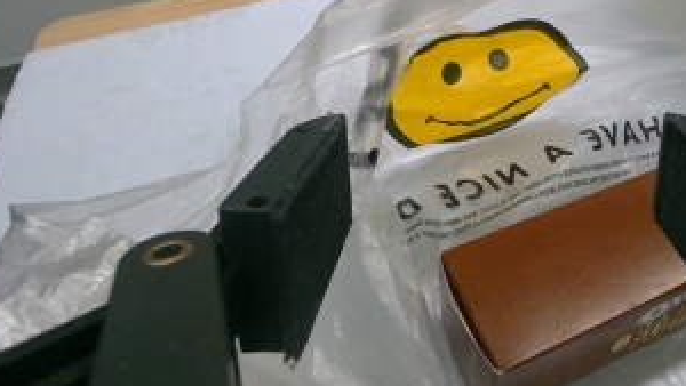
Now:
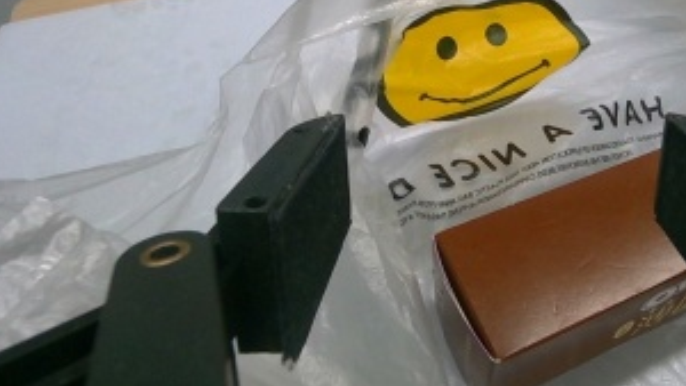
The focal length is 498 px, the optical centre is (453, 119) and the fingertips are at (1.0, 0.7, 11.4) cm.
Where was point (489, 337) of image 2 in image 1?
[491, 350]
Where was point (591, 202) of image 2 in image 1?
[588, 221]
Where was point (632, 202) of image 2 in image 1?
[627, 220]
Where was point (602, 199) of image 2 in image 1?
[599, 218]
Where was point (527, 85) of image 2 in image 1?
[528, 108]
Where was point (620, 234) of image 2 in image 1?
[616, 251]
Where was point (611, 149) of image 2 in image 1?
[609, 169]
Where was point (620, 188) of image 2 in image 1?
[617, 206]
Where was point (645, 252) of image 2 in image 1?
[640, 268]
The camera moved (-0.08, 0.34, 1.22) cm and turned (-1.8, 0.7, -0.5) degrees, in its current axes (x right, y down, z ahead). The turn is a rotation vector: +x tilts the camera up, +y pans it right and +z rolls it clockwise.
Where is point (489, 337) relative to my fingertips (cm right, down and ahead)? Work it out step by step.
Match in image 1: (491, 350)
Lens distortion: small
Without the rotation = (491, 350) rotated by (1.8, -0.7, 0.5) degrees = (482, 331)
Parallax in x = 482 - 489 = -7 px, too small to triangulate
Estimated depth ≈ 15.0 cm
Right of the camera = (x - centre x) · depth / focal length = (489 - 453) · 15.0 / 498 = 1.1 cm
Down from the camera = (y - centre y) · depth / focal length = (337 - 119) · 15.0 / 498 = 6.6 cm
From the fingertips = (right, down, depth) - fingertips = (1.1, 6.6, 15.0) - (1.0, 0.7, 11.4) = (0.1, 5.9, 3.6) cm
Would closing now pinch that exact spot? no
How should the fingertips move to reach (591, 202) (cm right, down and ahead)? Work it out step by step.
Match in image 1: (588, 221)
Lens distortion: small
Without the rotation = (588, 221) rotated by (1.8, -0.7, 0.5) degrees = (580, 206)
Parallax in x = 580 - 591 = -11 px
Pixels from centre = 580 - 453 = 127 px
Depth = (focal length · move right - pixels from centre · move ahead) / parallax = (498 · (-0.08) - 127 · 1.22) / (-11) = (-39.84 - 154.94) / (-11) = -194.78 / (-11) = 17.7 cm
Right of the camera = (x - centre x) · depth / focal length = (591 - 453) · 17.7 / 498 = 4.9 cm
Down from the camera = (y - centre y) · depth / focal length = (202 - 119) · 17.7 / 498 = 2.9 cm
From the fingertips = (right, down, depth) - fingertips = (4.9, 2.9, 17.7) - (1.0, 0.7, 11.4) = (3.9, 2.2, 6.3) cm
Would closing now pinch that exact spot? no
